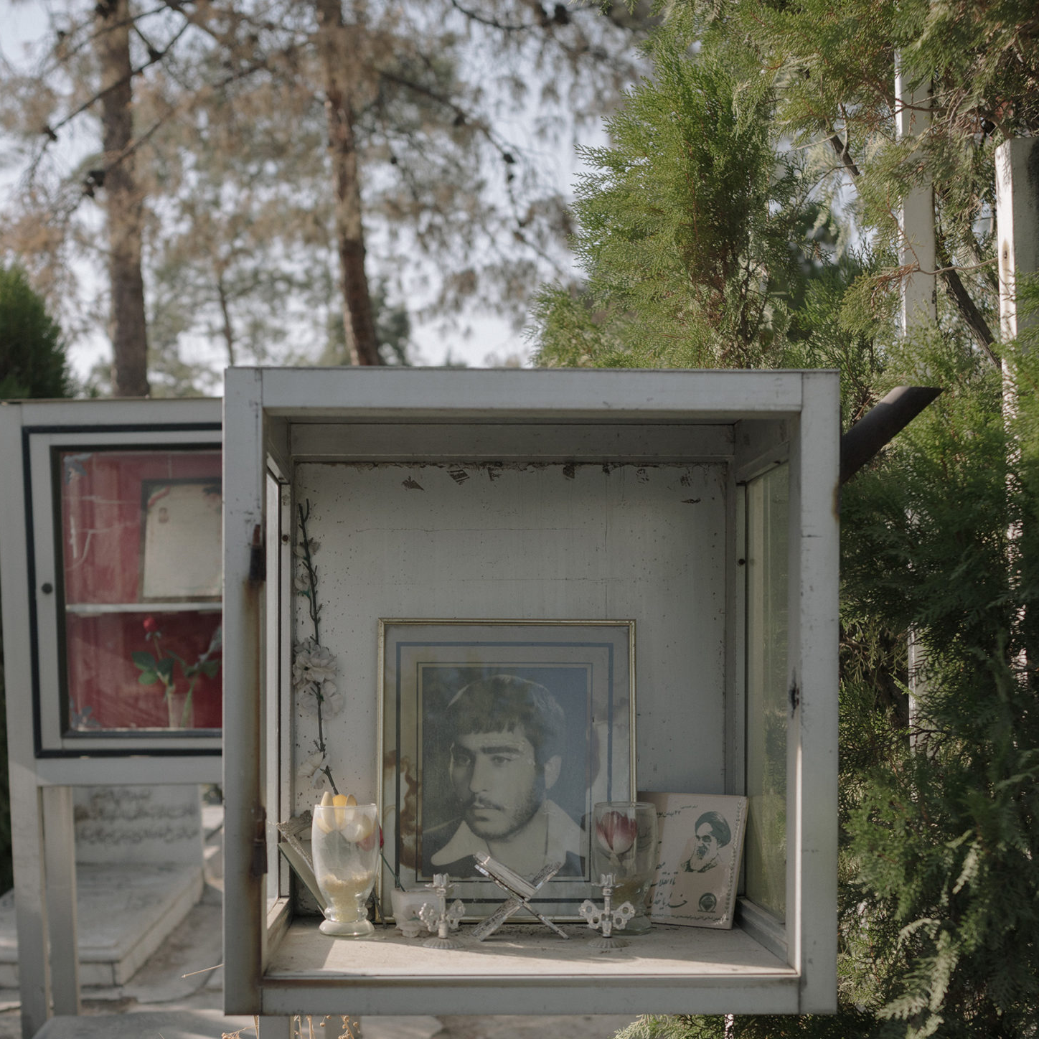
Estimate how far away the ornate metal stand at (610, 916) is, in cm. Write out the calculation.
Endpoints: (611, 872), (606, 950)
Actual size ≈ 10.3 cm
Size in the image = sqrt((611 - 606)^2 + (950 - 872)^2) = 78 px
Focal length ≈ 1280 px
Depth = focal length * actual size / size in the image = 1280 * 10.3 / 78 = 169.0 cm
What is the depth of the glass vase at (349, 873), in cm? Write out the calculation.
Endpoints: (345, 796), (345, 937)
Actual size ≈ 18.6 cm
Size in the image = 937 - 796 = 141 px
Depth = focal length * actual size / size in the image = 1280 * 18.6 / 141 = 168.9 cm
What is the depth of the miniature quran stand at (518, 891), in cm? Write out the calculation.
Endpoints: (471, 933), (566, 933)
Actual size ≈ 12.8 cm
Size in the image = 566 - 471 = 95 px
Depth = focal length * actual size / size in the image = 1280 * 12.8 / 95 = 172.5 cm
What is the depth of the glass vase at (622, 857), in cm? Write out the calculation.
Endpoints: (624, 801), (624, 933)
Actual size ≈ 17.8 cm
Size in the image = 933 - 801 = 132 px
Depth = focal length * actual size / size in the image = 1280 * 17.8 / 132 = 172.6 cm
